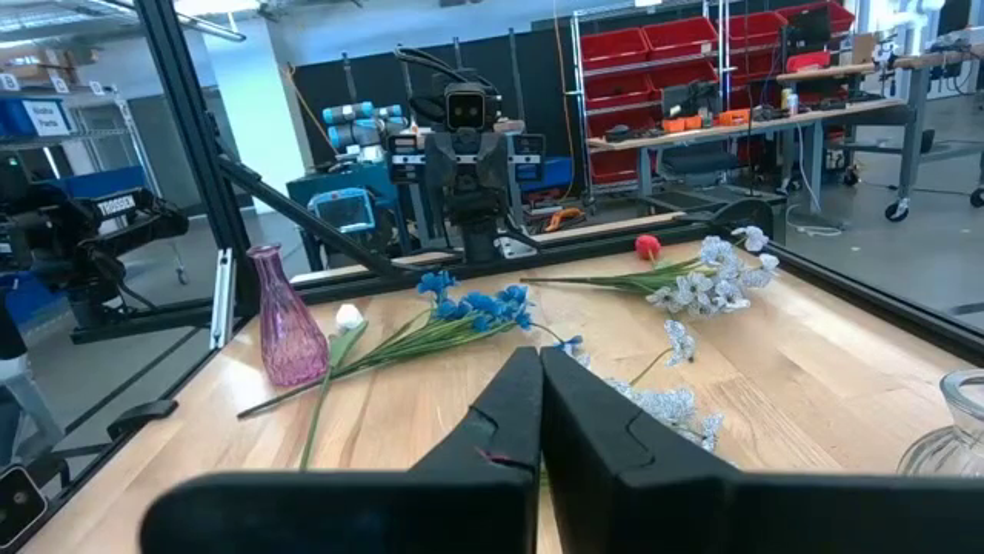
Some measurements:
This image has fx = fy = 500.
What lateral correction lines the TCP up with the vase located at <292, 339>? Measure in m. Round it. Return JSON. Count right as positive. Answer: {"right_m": -0.21}
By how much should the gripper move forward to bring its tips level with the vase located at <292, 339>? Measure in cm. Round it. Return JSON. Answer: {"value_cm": 35}
